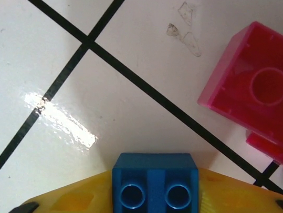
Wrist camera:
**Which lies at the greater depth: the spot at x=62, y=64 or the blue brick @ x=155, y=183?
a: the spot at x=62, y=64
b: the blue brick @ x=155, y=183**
a

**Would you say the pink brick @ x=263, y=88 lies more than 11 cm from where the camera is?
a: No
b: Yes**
a

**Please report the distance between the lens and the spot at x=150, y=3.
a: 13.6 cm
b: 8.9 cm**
b

